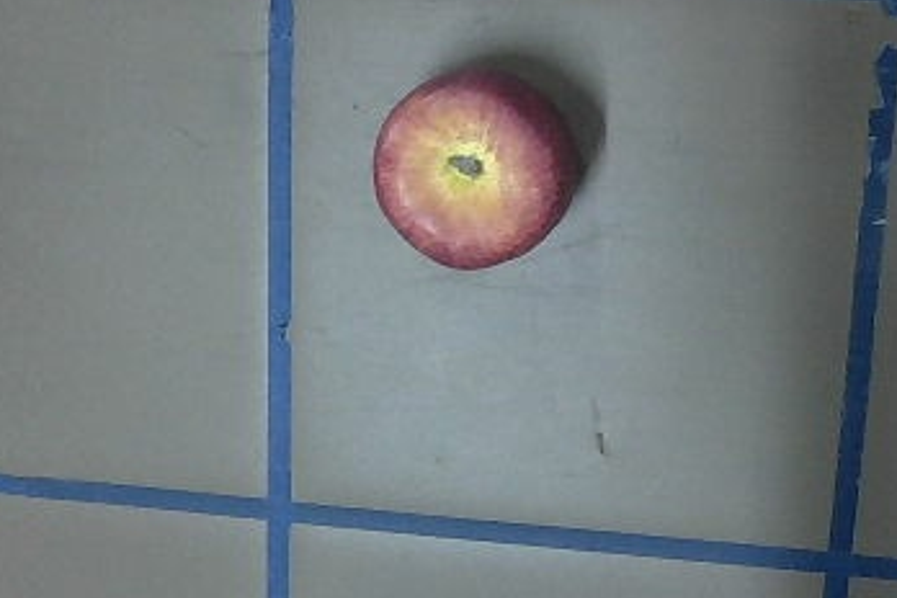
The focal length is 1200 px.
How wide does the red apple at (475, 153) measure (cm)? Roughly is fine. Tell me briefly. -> About 7 centimetres across.
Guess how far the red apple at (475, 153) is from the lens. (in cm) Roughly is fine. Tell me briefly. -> Maybe 37 centimetres.
